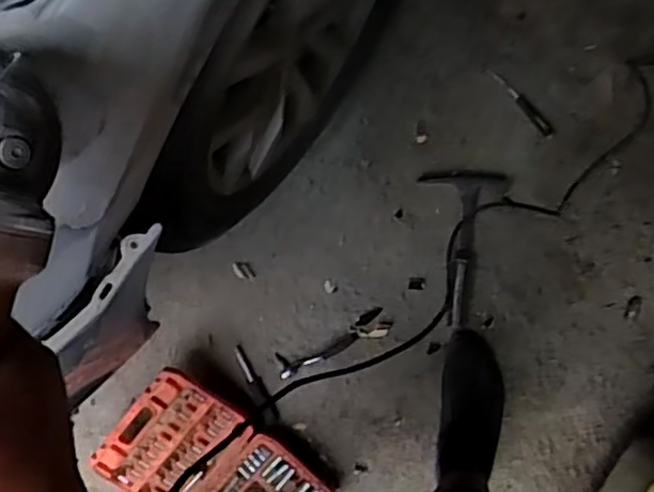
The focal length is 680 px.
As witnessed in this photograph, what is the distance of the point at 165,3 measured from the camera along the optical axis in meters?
0.446

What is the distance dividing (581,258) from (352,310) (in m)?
0.402

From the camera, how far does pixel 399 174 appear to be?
1192 millimetres

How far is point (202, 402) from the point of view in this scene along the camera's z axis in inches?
46.23

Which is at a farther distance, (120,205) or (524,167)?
(524,167)

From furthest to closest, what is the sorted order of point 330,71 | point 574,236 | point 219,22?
1. point 574,236
2. point 330,71
3. point 219,22

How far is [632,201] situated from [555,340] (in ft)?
0.879

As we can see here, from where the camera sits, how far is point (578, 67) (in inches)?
44.35

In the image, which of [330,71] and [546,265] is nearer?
[330,71]

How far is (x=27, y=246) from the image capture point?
31.6 centimetres

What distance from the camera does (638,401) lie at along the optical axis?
117.0 centimetres

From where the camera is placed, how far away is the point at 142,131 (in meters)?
0.509

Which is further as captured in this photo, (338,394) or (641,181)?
(338,394)

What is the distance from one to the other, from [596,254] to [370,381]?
449 millimetres

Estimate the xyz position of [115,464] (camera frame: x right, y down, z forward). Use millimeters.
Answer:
(-371, 384, 1201)

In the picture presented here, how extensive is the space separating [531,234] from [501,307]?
13.9 centimetres

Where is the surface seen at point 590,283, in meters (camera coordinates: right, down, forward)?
(0.449, 0.065, 1.166)

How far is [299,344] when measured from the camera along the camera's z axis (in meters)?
1.218

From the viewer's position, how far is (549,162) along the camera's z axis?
112.1 centimetres

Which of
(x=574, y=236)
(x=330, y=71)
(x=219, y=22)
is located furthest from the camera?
(x=574, y=236)

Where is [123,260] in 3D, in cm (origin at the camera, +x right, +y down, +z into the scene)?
(-17.8, 1.3, 59.9)

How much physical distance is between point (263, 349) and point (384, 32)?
1.937ft

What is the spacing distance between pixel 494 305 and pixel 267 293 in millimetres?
403
